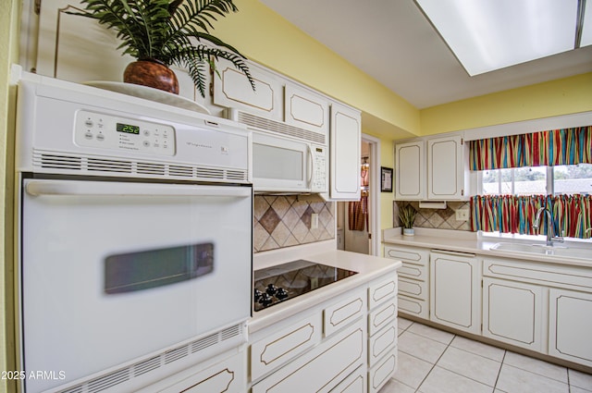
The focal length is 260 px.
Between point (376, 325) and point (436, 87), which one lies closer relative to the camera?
point (376, 325)

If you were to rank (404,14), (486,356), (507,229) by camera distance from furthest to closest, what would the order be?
(507,229) > (486,356) > (404,14)

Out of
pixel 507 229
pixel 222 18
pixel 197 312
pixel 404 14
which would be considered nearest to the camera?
pixel 197 312

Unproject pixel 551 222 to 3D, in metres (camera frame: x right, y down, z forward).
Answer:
(2.45, 0.25, 2.48)

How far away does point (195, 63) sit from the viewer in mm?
1042

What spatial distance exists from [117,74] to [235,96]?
1.70 ft

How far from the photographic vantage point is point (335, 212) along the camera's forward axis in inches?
91.4

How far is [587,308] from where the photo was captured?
6.48 feet

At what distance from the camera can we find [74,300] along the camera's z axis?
549 mm

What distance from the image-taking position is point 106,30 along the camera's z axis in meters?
0.94

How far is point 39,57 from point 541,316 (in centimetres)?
346

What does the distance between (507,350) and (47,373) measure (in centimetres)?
318

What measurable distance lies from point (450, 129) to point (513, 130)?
0.56 meters

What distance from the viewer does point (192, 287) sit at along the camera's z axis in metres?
0.74

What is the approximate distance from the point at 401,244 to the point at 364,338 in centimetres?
158

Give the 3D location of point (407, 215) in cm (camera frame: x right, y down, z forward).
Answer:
(144, 25, 335)

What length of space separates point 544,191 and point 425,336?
1879mm

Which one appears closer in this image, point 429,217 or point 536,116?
point 536,116

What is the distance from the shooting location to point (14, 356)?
0.51 m

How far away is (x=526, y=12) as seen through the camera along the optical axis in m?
1.46

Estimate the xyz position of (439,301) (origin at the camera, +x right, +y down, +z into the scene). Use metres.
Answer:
(1.49, 1.09, 2.69)

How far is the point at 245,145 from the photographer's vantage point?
2.87ft

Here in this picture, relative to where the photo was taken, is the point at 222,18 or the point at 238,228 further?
the point at 222,18
